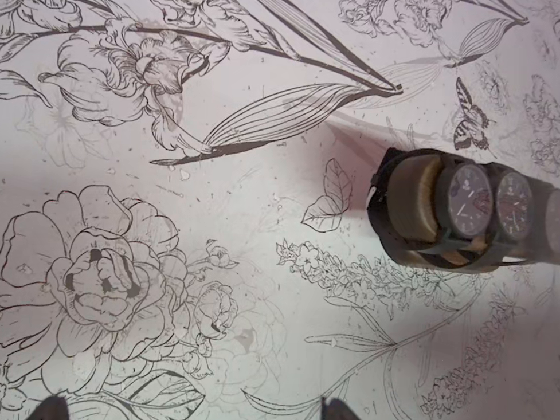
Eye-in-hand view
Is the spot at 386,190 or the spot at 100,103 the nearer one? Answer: spot at 100,103
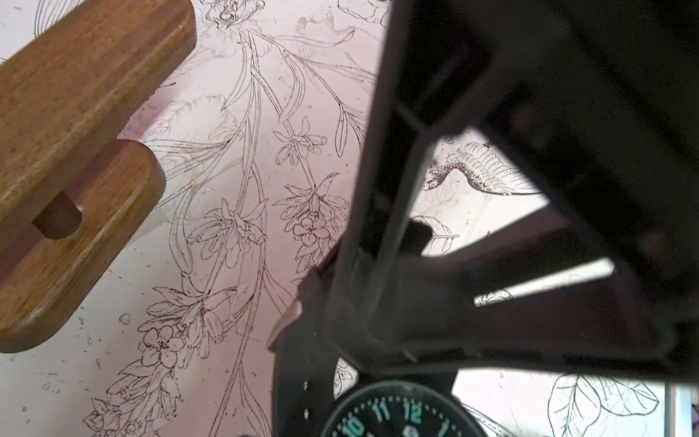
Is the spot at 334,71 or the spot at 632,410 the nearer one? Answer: spot at 632,410
